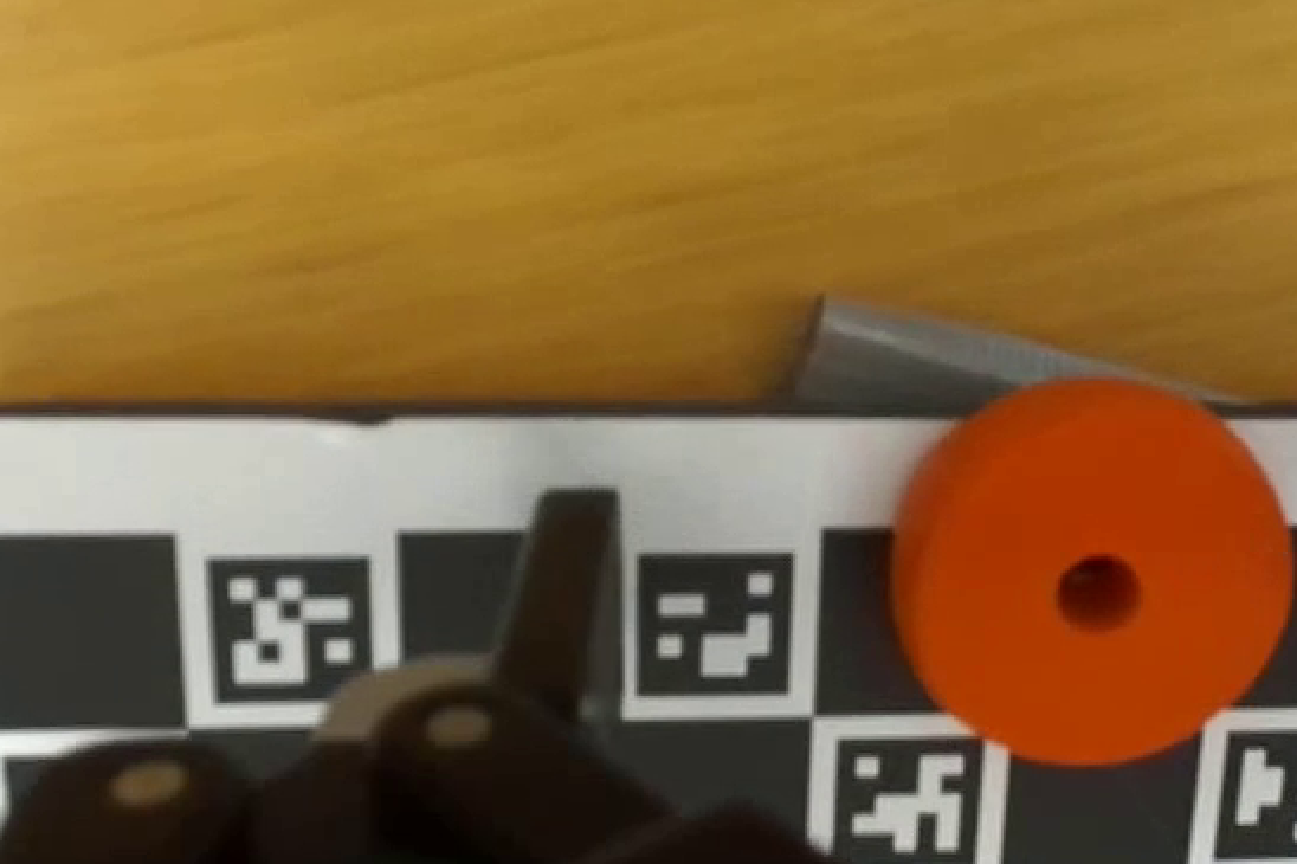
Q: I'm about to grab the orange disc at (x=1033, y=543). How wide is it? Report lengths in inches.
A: 1.5in
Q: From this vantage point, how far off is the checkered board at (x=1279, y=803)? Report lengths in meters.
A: 0.181m
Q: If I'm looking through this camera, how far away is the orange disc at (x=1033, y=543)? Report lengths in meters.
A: 0.161m
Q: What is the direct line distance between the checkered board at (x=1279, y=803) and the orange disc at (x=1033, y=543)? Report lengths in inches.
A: 1.8in
